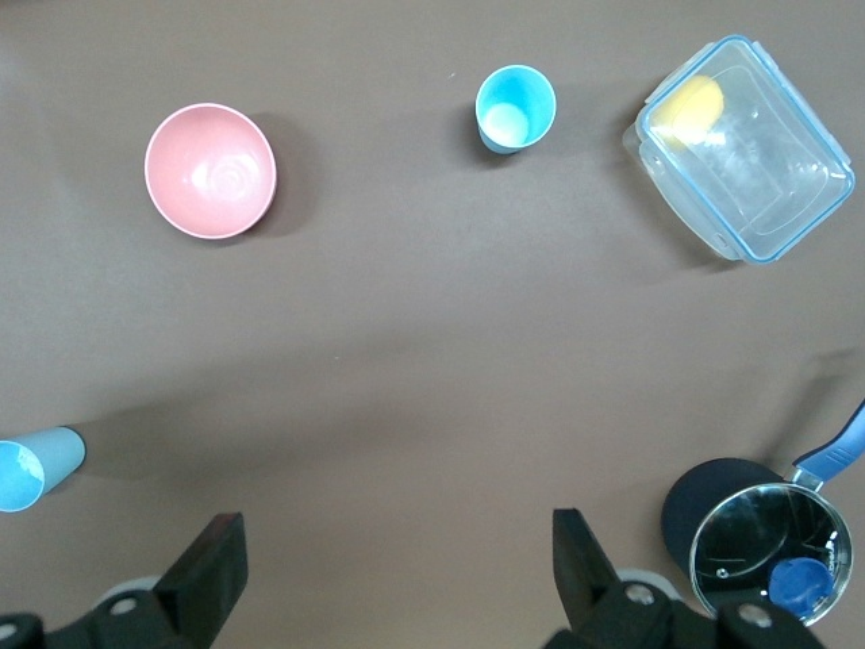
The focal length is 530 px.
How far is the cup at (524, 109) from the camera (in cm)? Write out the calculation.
True size ≈ 8.1 cm
Edge pixels: (476, 109), (554, 109)
Size in the image = 554 − 476 = 78 px
Distance = focal length × true size ÷ size in the image = 530 × 8.1 ÷ 78 = 55.0 cm
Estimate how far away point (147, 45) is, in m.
0.563
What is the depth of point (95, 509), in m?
0.634
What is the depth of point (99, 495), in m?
0.632
